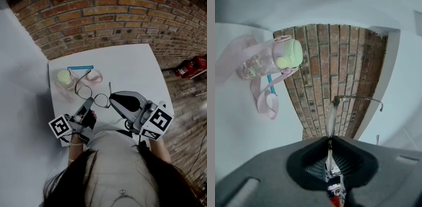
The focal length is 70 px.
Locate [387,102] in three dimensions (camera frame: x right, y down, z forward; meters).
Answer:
(0.570, -0.006, 0.441)

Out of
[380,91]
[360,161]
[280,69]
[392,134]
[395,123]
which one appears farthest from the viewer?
[392,134]

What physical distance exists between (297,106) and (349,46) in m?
0.567

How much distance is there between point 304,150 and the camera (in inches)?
2.47

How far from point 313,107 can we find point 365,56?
21.73 inches

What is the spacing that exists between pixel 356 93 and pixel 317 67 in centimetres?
39.1

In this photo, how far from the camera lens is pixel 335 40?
12.72 inches

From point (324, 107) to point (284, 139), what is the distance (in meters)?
0.390

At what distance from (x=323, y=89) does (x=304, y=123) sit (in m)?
0.421

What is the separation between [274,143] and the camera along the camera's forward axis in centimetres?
31.0

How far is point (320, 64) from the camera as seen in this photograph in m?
0.408

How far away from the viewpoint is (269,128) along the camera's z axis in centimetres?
29.5

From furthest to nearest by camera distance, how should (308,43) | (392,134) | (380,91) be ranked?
1. (392,134)
2. (380,91)
3. (308,43)

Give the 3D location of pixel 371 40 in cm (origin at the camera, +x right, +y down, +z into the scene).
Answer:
(32.6, -41.7, 29.6)

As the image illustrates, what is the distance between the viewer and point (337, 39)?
12.49 inches

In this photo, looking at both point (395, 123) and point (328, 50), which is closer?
point (328, 50)

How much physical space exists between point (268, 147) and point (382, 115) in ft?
2.998

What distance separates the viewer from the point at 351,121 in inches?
33.38

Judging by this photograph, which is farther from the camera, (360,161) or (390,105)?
(390,105)

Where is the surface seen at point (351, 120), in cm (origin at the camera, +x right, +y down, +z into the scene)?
(41.3, 21.4, 82.7)

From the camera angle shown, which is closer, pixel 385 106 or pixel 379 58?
pixel 379 58

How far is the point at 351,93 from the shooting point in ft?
1.819

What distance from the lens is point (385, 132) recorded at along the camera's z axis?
0.915 metres
